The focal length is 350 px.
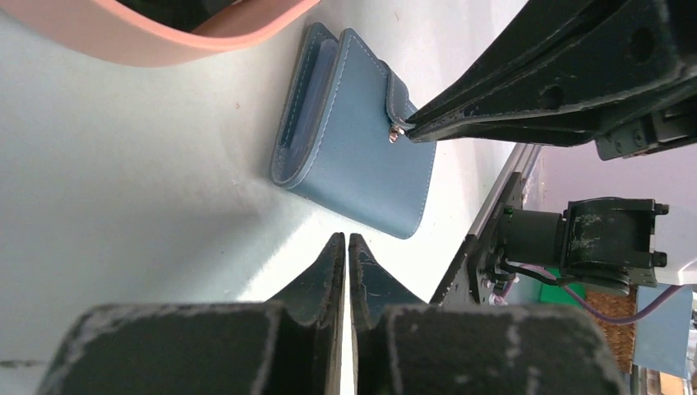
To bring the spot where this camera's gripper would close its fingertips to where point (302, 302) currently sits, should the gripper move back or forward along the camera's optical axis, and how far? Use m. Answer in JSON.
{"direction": "back", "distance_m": 0.072}

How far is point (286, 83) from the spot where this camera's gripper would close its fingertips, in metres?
0.07

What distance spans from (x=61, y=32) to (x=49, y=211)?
0.04 m

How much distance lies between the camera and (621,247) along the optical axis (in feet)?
1.06

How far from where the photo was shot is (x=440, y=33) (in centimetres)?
26.6

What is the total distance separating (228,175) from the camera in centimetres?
13.0

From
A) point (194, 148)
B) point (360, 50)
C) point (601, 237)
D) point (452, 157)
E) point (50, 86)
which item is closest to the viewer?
point (50, 86)

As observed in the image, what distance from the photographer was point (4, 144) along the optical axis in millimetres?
82

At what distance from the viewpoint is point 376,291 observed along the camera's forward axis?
0.09m

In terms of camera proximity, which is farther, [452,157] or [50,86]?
[452,157]

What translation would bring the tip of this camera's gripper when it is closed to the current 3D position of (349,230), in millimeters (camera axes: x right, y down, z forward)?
(1, 0, 44)

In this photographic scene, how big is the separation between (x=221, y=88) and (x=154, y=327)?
11.0 cm

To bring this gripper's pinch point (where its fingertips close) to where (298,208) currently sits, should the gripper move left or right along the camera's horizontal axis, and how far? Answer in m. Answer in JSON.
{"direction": "left", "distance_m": 0.022}

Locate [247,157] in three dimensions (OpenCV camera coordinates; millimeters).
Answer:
(-40, -16, 137)

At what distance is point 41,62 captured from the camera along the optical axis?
0.282 ft

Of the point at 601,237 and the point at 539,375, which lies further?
the point at 601,237

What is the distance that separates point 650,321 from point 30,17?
33.79 inches

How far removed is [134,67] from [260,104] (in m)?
0.05

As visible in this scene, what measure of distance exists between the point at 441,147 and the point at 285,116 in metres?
0.17

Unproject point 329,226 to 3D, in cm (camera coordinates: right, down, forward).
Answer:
(-1.1, 1.4, 18.0)

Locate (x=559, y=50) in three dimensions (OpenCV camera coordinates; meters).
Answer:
(0.064, -0.045, 0.107)

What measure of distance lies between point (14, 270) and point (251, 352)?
9.1 cm

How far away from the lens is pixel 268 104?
0.14m

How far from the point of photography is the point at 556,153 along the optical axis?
0.65 m

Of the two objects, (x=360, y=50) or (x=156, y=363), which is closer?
(x=156, y=363)

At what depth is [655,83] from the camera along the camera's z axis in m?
0.08

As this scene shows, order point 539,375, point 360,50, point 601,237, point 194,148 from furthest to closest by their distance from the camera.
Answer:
1. point 601,237
2. point 360,50
3. point 194,148
4. point 539,375
